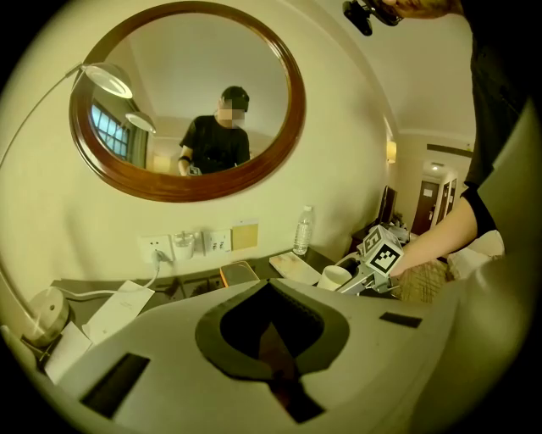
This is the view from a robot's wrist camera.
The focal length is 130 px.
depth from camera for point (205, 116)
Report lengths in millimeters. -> 285 millimeters
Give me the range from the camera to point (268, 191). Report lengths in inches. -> 18.2 inches
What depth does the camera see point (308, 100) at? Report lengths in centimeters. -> 45.1 centimeters
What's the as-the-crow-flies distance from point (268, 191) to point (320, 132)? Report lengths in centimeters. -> 41.4 centimeters
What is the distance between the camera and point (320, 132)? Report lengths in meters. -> 0.538 meters
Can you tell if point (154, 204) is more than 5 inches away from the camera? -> yes
